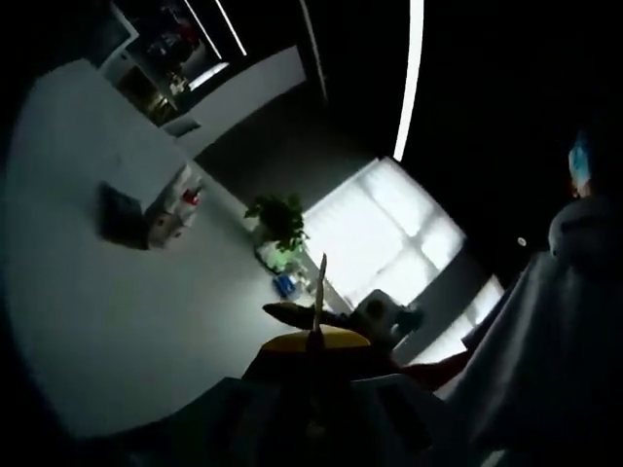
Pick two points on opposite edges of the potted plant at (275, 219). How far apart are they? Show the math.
Real size ≈ 44.6 cm
Edge pixels: (267, 195), (290, 262)
Size in pixels = √((290 − 267)² + (262 − 195)²) = 71 px
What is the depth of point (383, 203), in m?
2.69
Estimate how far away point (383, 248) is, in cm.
252.1
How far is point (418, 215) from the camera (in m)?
2.55
